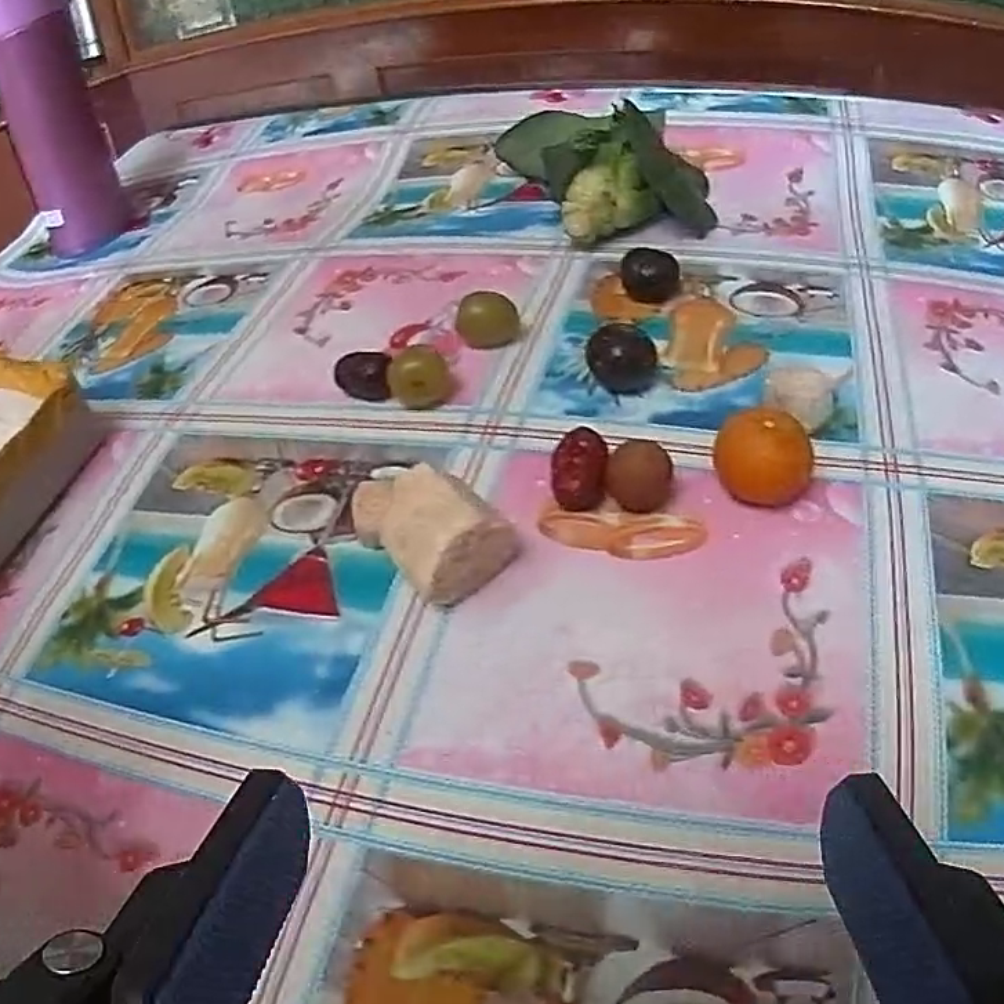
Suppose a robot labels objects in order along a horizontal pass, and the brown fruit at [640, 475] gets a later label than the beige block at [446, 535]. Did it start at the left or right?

left

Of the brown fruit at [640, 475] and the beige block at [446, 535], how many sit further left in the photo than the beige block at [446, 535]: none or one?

none

